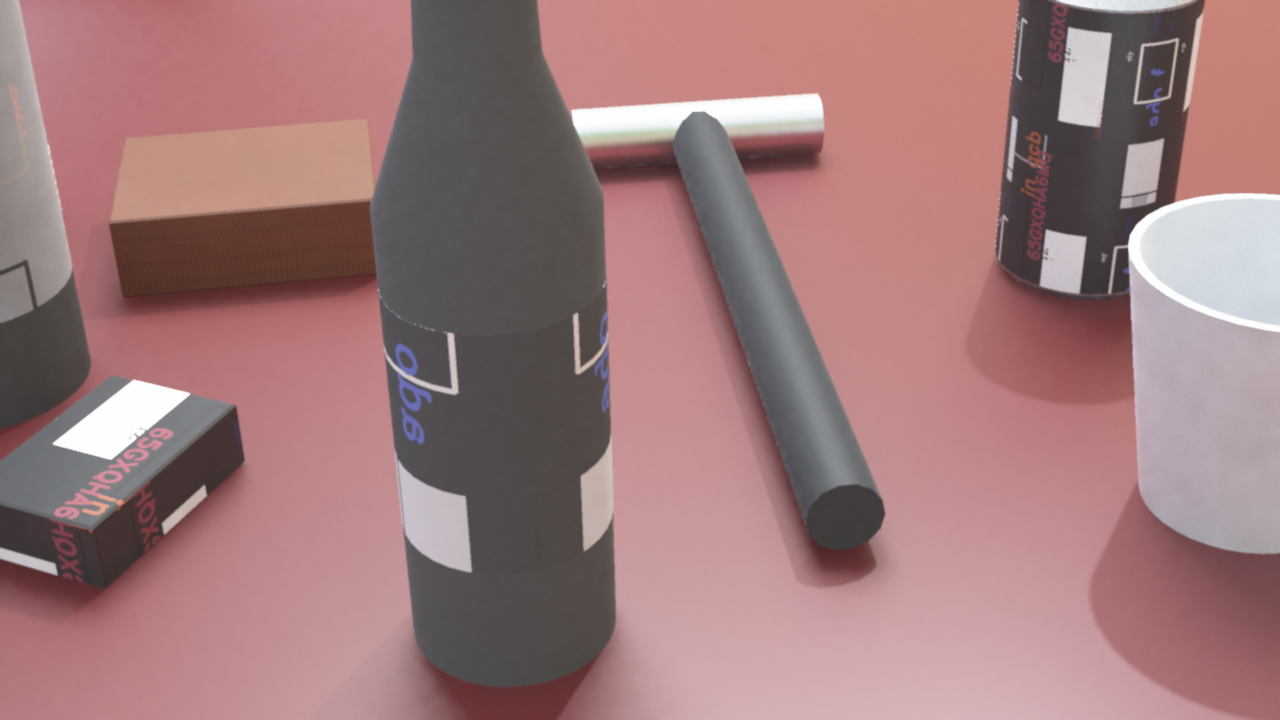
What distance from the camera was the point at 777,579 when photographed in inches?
21.70

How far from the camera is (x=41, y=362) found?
0.63 m

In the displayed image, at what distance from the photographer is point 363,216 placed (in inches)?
27.93

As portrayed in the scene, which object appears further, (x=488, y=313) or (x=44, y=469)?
(x=44, y=469)

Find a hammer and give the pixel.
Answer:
(757, 284)

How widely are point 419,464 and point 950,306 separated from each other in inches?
11.06

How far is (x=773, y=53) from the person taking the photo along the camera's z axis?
3.020 ft

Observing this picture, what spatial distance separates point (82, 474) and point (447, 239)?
0.19 meters

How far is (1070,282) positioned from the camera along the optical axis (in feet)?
2.26

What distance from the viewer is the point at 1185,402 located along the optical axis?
537 millimetres

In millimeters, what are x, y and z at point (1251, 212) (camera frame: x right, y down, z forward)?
(195, -47, 578)

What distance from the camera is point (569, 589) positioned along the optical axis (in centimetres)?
50.1

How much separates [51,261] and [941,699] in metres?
0.34

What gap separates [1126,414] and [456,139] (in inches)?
11.62

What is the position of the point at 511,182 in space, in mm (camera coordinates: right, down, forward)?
(-31, -43, 438)

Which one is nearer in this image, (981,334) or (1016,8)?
(981,334)

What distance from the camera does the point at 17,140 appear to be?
0.60 m

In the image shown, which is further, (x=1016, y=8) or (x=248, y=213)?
(x=1016, y=8)
